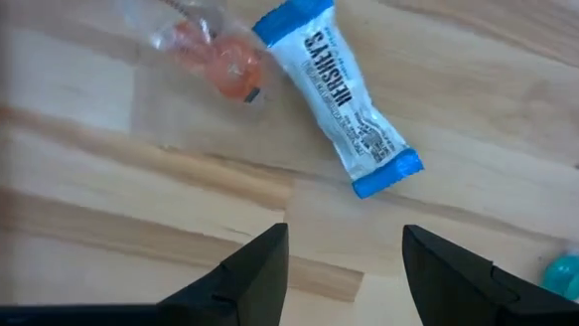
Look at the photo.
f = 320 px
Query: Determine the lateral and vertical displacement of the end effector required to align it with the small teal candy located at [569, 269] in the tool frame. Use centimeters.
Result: Move the gripper 13.1 cm to the right and 5.2 cm down.
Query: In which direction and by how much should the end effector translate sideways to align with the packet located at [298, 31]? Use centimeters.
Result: That's 1.8 cm to the left.
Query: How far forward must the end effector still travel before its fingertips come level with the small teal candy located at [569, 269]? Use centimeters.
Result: About 5.5 cm along the axis.
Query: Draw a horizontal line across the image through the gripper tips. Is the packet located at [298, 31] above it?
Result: Yes.
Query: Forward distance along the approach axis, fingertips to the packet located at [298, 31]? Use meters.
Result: About 0.044 m, forward only.
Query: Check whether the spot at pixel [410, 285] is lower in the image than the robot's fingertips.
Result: Yes.
